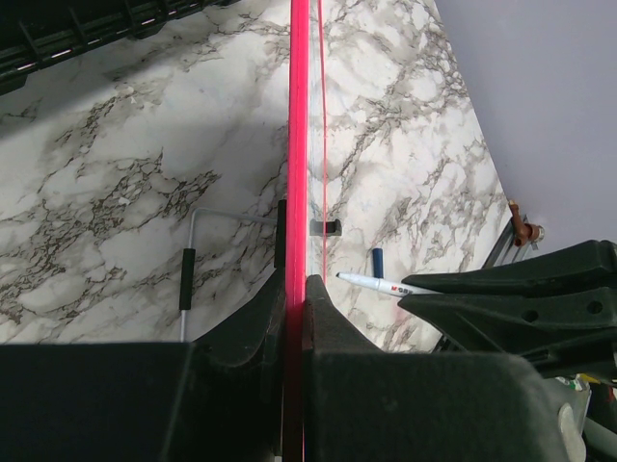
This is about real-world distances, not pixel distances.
**Question:** Let me check the distance from pixel (82, 309) to pixel (545, 133). Answer in a sentence.
**Answer:** A string stretched from pixel (82, 309) to pixel (545, 133) would measure 78.3 centimeters.

**Question:** Taking 50 centimeters as the threshold, is pixel (39, 80) beyond it from the camera? True or false?
**Answer:** False

**Question:** Pixel (364, 27) or pixel (545, 133): which one is farther away from the camera? Answer in a sentence.
**Answer:** Between pixel (364, 27) and pixel (545, 133), the more distant from the lens is pixel (545, 133).

**Question:** Tell me how far into the scene pixel (124, 75) sits, measured from the camera. Answer in a sentence.
**Answer:** Along the camera's viewing axis, pixel (124, 75) is 31.3 centimeters out.

**Question:** Pixel (364, 27) from pixel (39, 80), distance? Answer in a sentence.
**Answer:** The distance of pixel (364, 27) from pixel (39, 80) is about 41.6 centimeters.

**Question:** How much is the distance from pixel (124, 75) to pixel (436, 25)? Answer in a sentence.
**Answer:** Going straight from pixel (124, 75) to pixel (436, 25) covers 56.4 centimeters.

**Question:** I need to know which of pixel (114, 229) and pixel (436, 25) is farther from the camera. Answer in a sentence.
**Answer:** Given pixel (114, 229) and pixel (436, 25), the farther one from the lens is pixel (436, 25).

